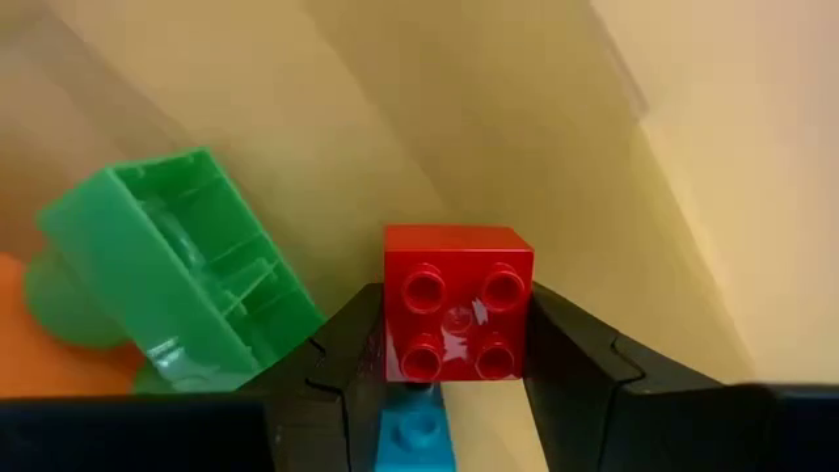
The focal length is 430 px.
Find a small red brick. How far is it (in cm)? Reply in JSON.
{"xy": [458, 321], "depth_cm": 9.4}
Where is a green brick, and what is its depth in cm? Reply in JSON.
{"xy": [172, 281], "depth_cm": 7.7}
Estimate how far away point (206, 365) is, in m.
0.081
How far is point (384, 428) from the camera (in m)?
0.099
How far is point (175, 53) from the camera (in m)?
0.099
